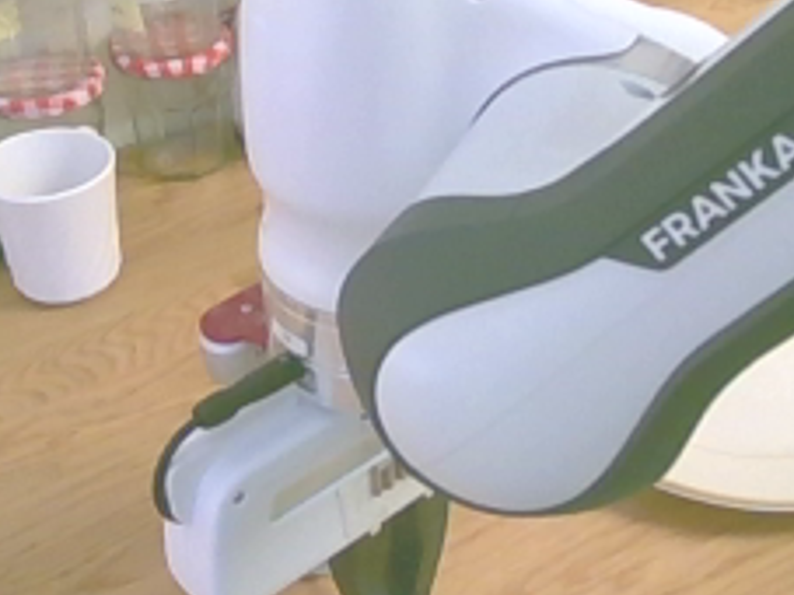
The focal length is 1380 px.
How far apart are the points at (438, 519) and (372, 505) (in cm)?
6.1
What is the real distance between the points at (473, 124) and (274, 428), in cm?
13.9
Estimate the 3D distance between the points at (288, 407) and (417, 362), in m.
0.16
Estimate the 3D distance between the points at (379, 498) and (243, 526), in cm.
7.0
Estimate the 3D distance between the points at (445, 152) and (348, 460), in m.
0.15
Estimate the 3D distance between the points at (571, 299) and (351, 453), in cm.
21.5
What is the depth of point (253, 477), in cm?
48.9
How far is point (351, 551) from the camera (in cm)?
57.9
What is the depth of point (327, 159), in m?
0.43
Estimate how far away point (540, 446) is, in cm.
34.7
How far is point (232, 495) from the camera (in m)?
0.49
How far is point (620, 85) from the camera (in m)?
0.40
